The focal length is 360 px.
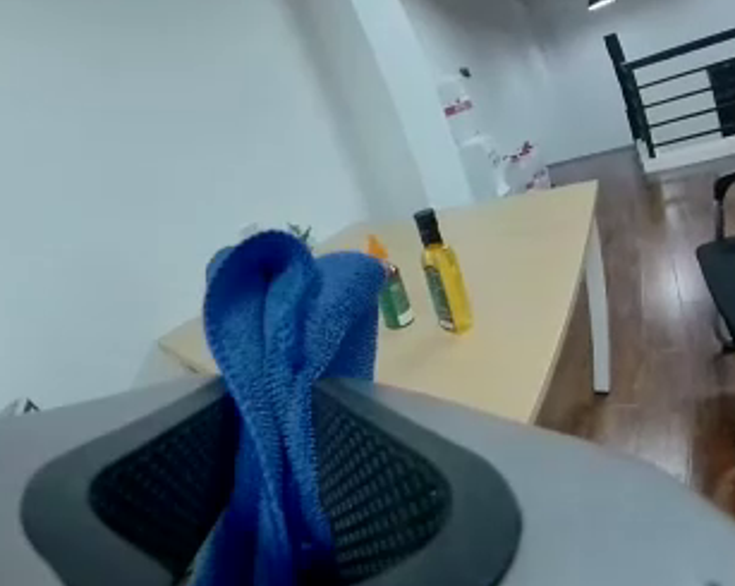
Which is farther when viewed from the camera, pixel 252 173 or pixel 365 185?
pixel 365 185

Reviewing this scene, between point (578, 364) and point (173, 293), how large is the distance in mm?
1568

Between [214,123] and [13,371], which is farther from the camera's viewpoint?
[214,123]

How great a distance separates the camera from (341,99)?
1.63 meters

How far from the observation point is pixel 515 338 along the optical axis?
1.847 feet

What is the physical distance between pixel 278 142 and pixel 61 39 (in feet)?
2.99

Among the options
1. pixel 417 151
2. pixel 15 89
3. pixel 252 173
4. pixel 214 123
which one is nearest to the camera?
pixel 15 89

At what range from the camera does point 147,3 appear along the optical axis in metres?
0.86

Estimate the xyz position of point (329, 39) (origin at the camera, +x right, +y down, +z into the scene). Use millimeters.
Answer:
(-140, -1241, 1501)

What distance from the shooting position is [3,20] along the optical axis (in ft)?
1.72

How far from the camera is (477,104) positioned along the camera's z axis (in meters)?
2.99

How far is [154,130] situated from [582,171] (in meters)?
4.32

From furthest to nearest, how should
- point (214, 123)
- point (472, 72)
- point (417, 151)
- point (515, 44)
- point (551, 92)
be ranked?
point (551, 92)
point (515, 44)
point (472, 72)
point (417, 151)
point (214, 123)

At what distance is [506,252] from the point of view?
0.83 m

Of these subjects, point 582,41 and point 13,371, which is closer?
point 13,371

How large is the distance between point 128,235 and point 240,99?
0.70m

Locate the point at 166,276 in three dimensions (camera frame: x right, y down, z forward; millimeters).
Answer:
(-627, -31, 1033)

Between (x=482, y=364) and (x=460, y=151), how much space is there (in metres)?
2.04

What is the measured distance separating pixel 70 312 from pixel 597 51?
694.0cm

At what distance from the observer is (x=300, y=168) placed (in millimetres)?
1443

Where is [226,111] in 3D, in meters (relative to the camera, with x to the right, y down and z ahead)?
(-0.516, -0.675, 1.162)

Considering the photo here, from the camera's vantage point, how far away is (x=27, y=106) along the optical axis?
0.65m

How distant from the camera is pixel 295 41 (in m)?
1.40
